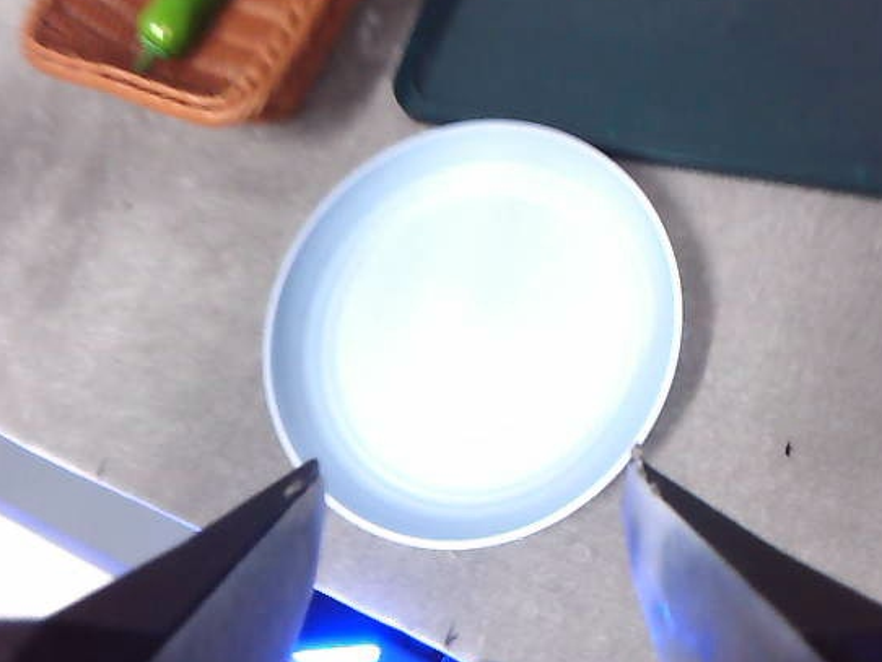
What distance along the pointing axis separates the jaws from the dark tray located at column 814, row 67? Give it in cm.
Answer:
24.6
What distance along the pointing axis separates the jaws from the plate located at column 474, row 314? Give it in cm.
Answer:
23.3
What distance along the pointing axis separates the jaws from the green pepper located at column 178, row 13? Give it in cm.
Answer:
37.4
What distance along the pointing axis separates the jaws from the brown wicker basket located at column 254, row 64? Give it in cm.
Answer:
28.0
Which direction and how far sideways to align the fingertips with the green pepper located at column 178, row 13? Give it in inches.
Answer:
left by 6.9
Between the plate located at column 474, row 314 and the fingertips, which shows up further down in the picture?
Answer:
the fingertips
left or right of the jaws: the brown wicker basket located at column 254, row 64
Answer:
left
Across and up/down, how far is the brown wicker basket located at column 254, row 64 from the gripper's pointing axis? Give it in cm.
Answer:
left by 10.8, then up by 6.7
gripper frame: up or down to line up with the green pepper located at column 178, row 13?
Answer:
up
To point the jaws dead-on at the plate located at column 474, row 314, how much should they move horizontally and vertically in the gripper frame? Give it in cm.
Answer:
left by 0.1, then down by 4.7
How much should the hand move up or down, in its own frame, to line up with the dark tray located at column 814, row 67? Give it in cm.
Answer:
up by 6.6
